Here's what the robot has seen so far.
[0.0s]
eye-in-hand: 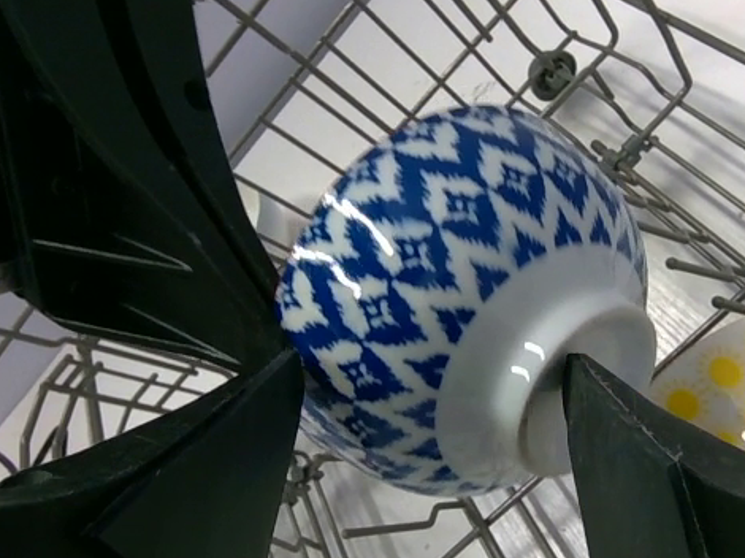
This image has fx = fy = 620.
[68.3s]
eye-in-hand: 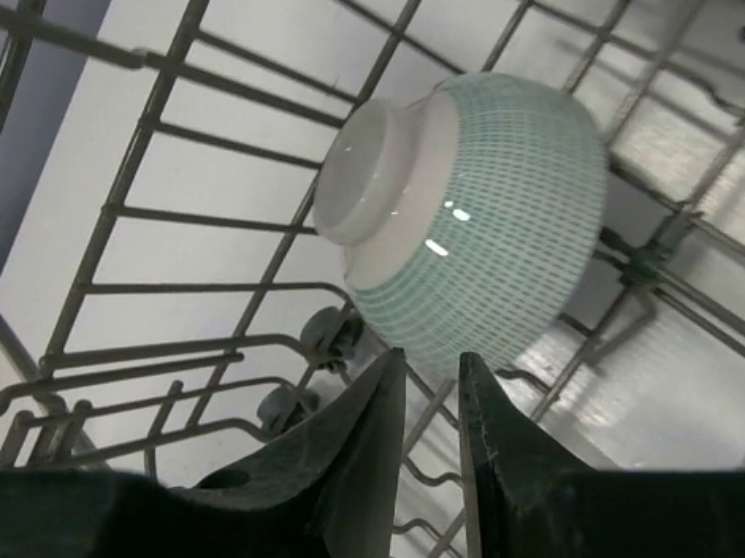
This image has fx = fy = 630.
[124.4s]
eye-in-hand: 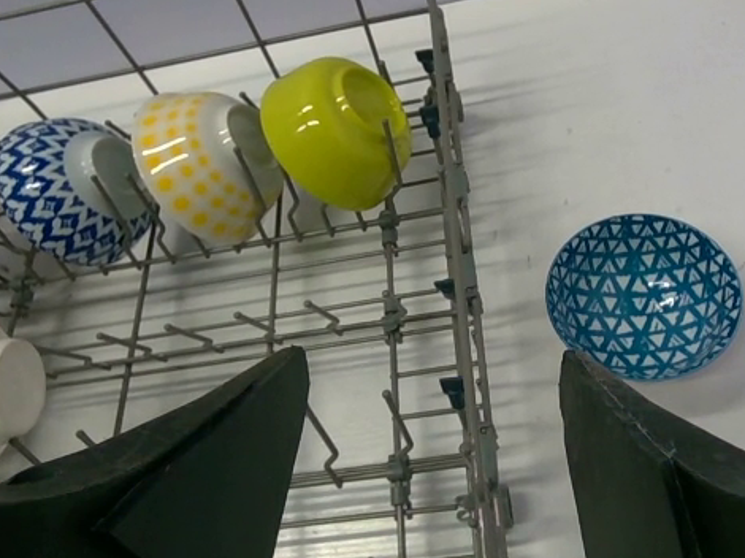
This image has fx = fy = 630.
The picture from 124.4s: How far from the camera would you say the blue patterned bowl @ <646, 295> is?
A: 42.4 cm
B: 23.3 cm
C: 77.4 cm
A
